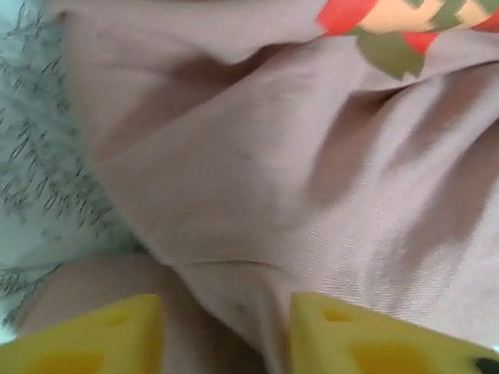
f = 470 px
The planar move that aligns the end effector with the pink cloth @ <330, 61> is 0.041 metres to the right and 0.023 metres up.
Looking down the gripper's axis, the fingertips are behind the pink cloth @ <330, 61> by 0.103 metres.
